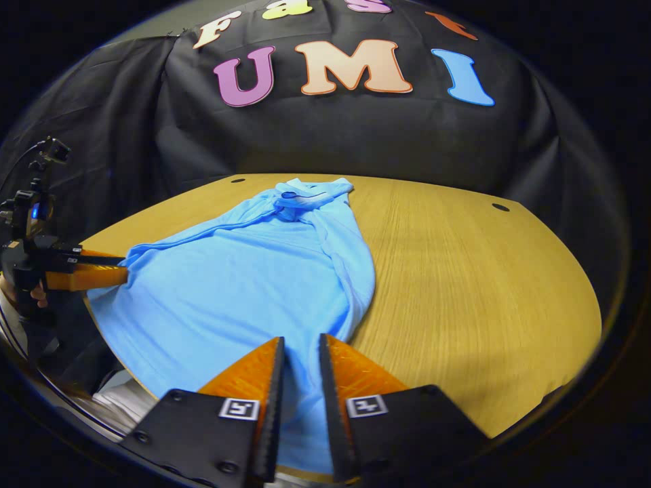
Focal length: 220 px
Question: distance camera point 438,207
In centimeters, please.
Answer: 42.4 centimetres

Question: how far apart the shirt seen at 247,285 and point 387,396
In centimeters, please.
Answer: 18.9 centimetres

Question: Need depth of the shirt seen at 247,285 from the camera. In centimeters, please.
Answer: 21.6 centimetres

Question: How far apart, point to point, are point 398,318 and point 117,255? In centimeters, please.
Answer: 46.3 centimetres

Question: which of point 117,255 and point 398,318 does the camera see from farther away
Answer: point 117,255

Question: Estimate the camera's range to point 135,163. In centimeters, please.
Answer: 60.6 centimetres

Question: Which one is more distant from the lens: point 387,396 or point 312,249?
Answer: point 312,249

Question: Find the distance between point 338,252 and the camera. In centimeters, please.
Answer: 25.8 centimetres

